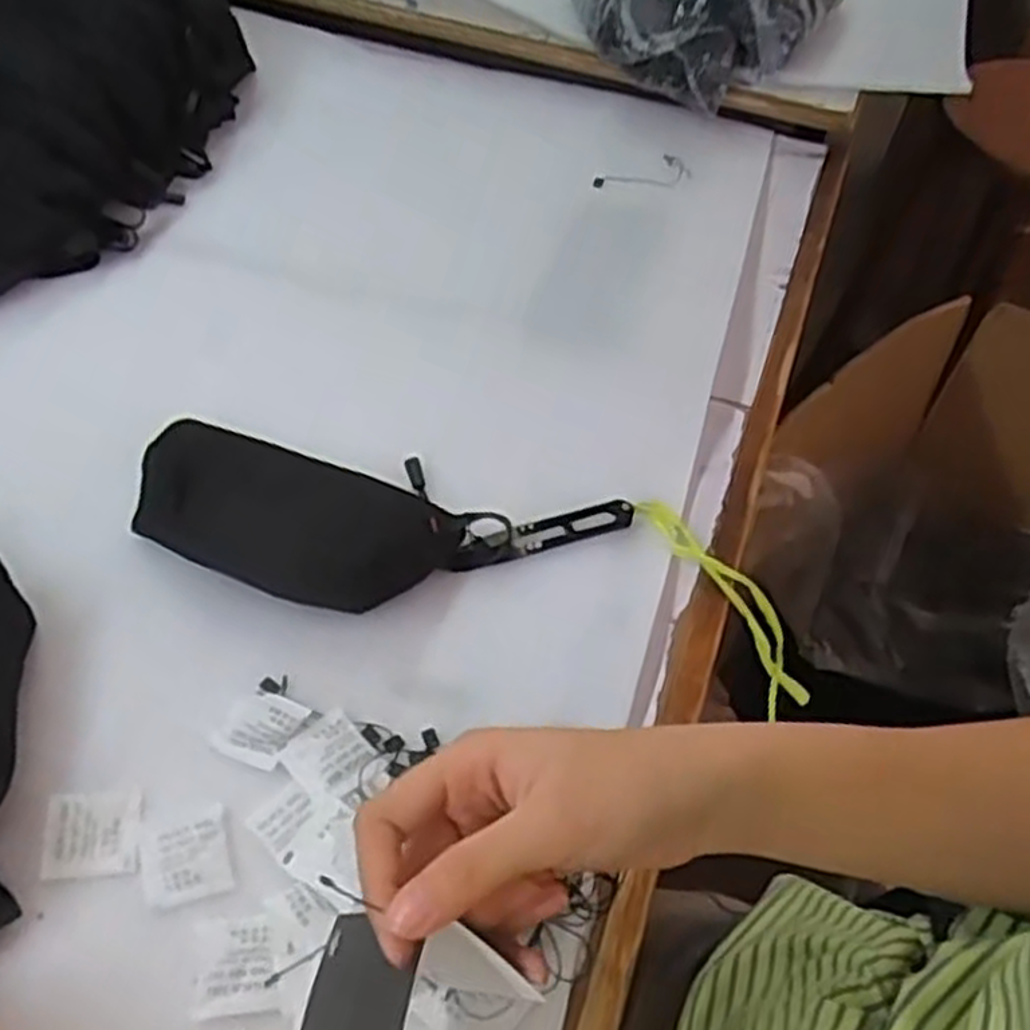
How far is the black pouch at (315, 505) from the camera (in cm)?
57.5
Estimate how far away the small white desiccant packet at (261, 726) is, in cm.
50.3
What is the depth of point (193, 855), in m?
0.462
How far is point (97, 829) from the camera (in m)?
0.465
